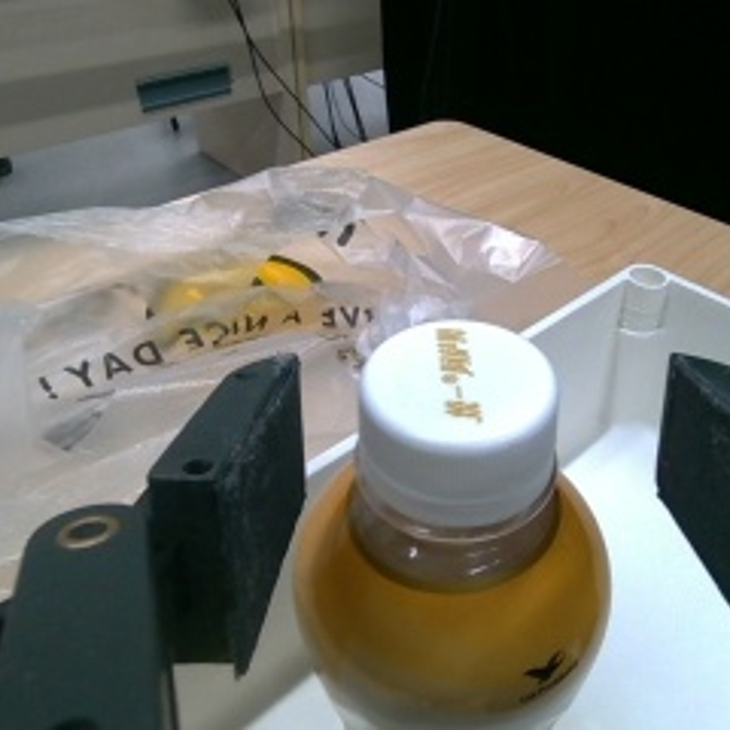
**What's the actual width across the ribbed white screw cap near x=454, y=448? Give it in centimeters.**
2.6

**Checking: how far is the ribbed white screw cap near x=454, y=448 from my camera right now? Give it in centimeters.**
8.9

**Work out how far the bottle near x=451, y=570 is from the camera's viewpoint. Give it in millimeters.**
102

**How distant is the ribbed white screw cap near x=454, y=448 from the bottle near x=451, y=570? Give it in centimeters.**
2.4

